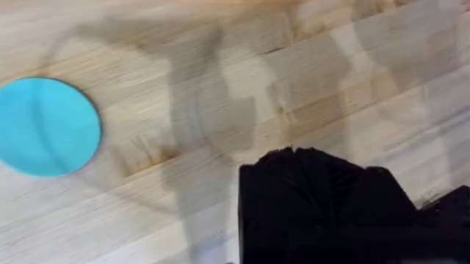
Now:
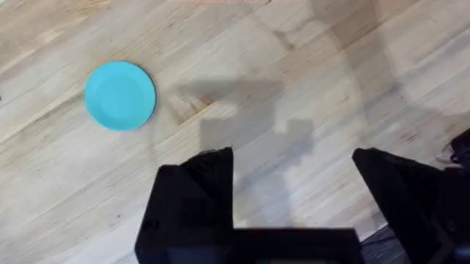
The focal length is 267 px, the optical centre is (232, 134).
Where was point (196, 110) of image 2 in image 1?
[152, 162]
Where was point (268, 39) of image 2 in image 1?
[258, 95]
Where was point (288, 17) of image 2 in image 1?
[286, 75]
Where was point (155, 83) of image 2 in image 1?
[102, 117]
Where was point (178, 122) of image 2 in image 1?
[126, 174]
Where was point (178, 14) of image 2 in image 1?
[156, 34]
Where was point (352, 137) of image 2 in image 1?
hidden
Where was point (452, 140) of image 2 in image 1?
hidden
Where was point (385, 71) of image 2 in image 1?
[359, 153]
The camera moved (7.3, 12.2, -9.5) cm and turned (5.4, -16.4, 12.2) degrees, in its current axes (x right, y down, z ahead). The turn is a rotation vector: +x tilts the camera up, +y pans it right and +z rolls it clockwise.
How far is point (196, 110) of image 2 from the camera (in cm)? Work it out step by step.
In image 1: (152, 162)
Lens distortion: small
Without the rotation = (152, 162) rotated by (-5.4, 16.4, -12.2) degrees = (240, 194)
Shift in y = 194 − 110 = 84 px
Pixels from centre = 194 − 134 = 60 px
Depth = (focal length × move down − pixels from centre × move ahead) / shift = (267 × 12.2 − 60 × (-9.5)) / 84 = (3257.4 − (-570)) / 84 = 3827.4 / 84 = 45.6 cm
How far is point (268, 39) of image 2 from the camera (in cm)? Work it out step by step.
In image 1: (258, 95)
Lens distortion: small
Without the rotation = (258, 95) rotated by (-5.4, 16.4, -12.2) degrees = (331, 105)
Shift in y = 105 − 39 = 66 px
Pixels from centre = 105 − 134 = -29 px
Depth = (focal length × move down − pixels from centre × move ahead) / shift = (267 × 12.2 − (-29) × (-9.5)) / 66 = (3257.4 − 275.5) / 66 = 2981.9 / 66 = 45.2 cm
